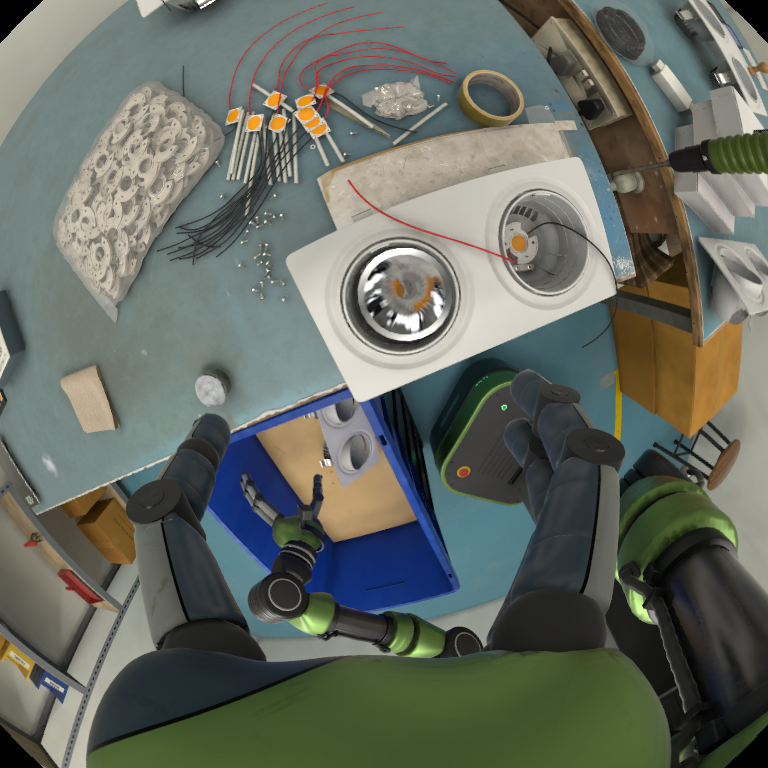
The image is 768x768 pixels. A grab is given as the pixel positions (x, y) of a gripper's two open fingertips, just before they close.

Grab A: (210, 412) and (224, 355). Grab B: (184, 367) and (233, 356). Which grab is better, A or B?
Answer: A

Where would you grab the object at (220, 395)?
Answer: [[200, 364], [233, 404]]

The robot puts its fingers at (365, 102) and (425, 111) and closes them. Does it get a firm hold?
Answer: Yes

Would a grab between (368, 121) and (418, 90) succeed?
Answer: Yes

